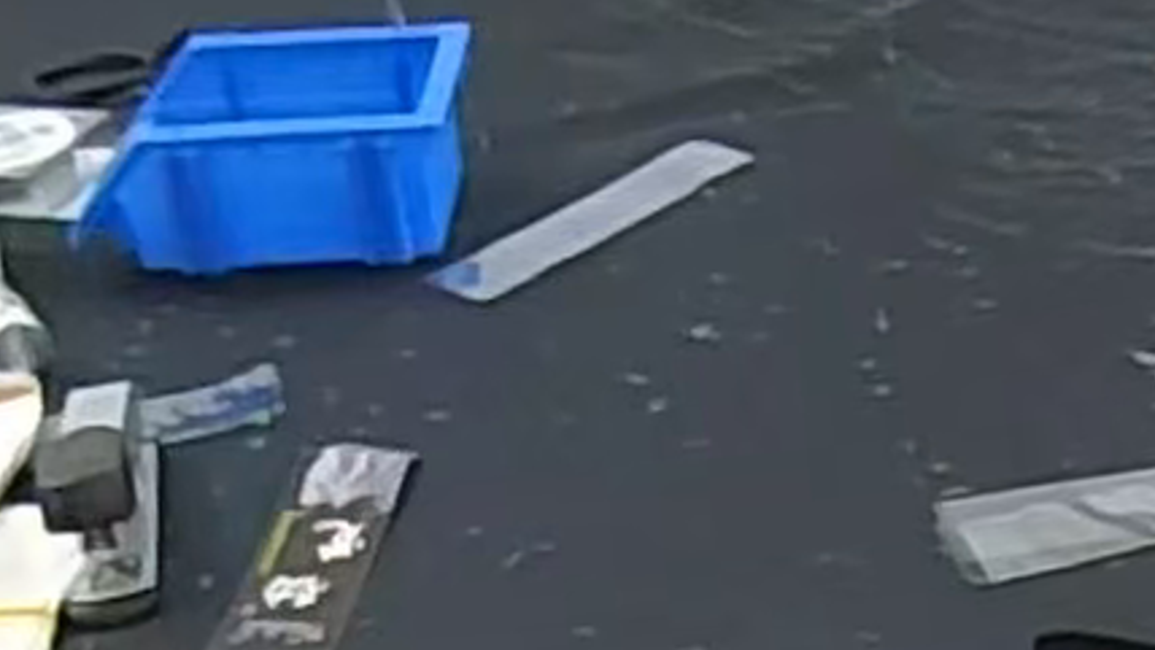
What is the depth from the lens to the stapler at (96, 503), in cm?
76.4
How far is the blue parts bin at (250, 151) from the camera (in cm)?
98.8
